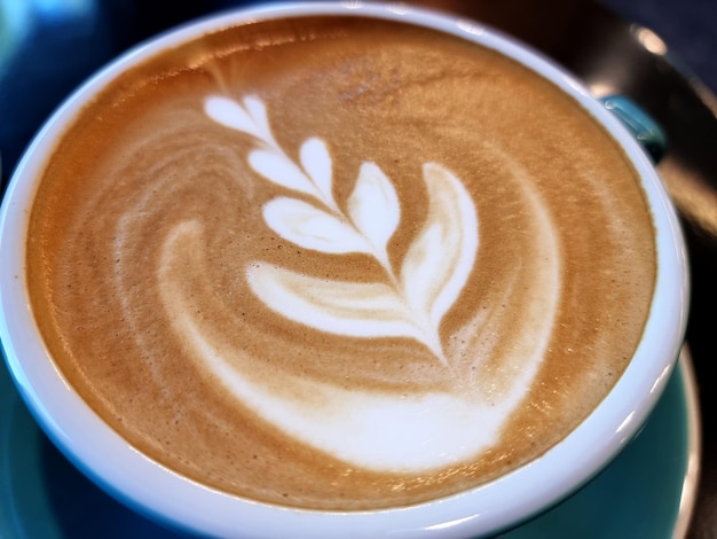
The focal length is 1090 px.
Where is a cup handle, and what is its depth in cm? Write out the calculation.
Pixel: (638, 124)
Endpoints: (609, 95), (664, 151)
Size in the image = sqrt((664 - 609)**2 + (151 - 95)**2) = 78 px
Actual size ~ 1.2 cm
Distance = focal length * actual size / size in the image = 1090 * 1.2 / 78 = 16.8 cm
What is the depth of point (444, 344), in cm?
13.1
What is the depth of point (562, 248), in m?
0.142
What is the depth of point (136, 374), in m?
0.126
